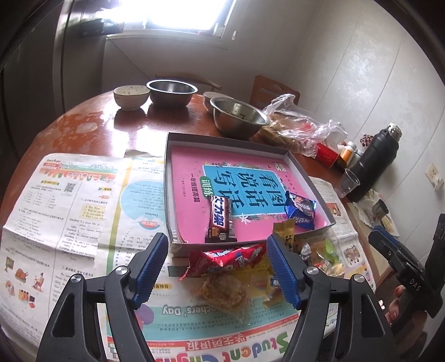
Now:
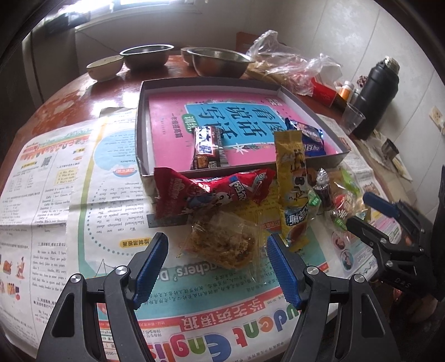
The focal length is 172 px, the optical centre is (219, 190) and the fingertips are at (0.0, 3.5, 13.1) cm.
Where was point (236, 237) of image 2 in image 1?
[234, 293]
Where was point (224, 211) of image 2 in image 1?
[228, 274]
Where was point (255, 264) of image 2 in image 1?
[244, 311]
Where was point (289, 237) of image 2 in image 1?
[270, 294]
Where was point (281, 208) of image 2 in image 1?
[268, 274]
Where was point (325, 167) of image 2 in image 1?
[312, 236]
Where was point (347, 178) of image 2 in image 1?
[329, 247]
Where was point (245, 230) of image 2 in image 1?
[241, 288]
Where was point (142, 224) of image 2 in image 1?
[164, 272]
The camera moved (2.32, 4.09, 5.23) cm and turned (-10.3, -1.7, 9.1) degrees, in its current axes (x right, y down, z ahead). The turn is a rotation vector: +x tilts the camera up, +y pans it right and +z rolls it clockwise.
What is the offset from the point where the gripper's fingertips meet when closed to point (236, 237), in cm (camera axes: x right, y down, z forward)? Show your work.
In image 1: (234, 293)
Lens distortion: too large to triangulate
Depth ≈ 12.6 cm
Right of the camera = (x − centre x) × depth / focal length = (236 − 219) × 12.6 / 172 = 1.2 cm
Down from the camera = (y − centre y) × depth / focal length = (237 − 190) × 12.6 / 172 = 3.4 cm
Offset = (right, down, depth) − fingertips = (1.2, 3.4, 12.6) − (0.0, 3.5, 13.1) = (1.2, -0.1, -0.5) cm
Would the fingertips close on that exact spot? yes
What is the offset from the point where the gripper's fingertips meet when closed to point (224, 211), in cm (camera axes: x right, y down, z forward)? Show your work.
In image 1: (228, 274)
Lens distortion: too large to triangulate
Depth ≈ 14.1 cm
Right of the camera = (x − centre x) × depth / focal length = (224 − 219) × 14.1 / 172 = 0.4 cm
Down from the camera = (y − centre y) × depth / focal length = (211 − 190) × 14.1 / 172 = 1.7 cm
Offset = (right, down, depth) − fingertips = (0.4, 1.7, 14.1) − (0.0, 3.5, 13.1) = (0.4, -1.8, 1.0) cm
Would the fingertips close on that exact spot? maybe
